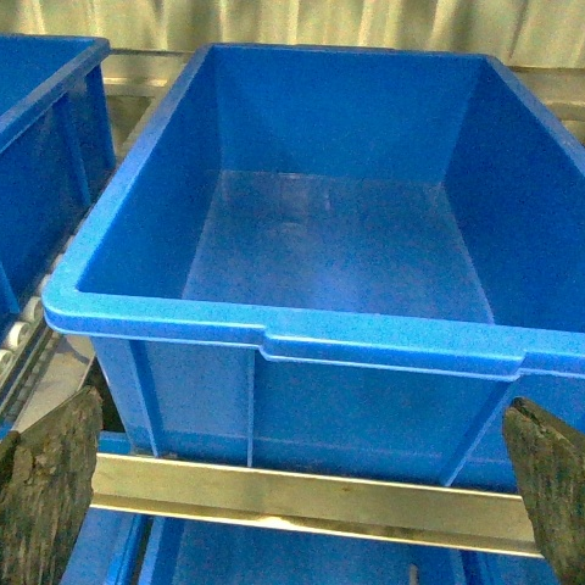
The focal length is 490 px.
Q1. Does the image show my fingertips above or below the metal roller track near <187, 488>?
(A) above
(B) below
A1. A

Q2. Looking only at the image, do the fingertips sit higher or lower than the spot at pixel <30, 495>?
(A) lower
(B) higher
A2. B

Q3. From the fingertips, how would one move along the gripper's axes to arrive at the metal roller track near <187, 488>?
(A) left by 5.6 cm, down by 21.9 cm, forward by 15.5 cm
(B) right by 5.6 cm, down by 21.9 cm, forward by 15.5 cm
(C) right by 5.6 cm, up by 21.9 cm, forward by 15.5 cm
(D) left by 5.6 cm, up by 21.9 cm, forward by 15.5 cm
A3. A

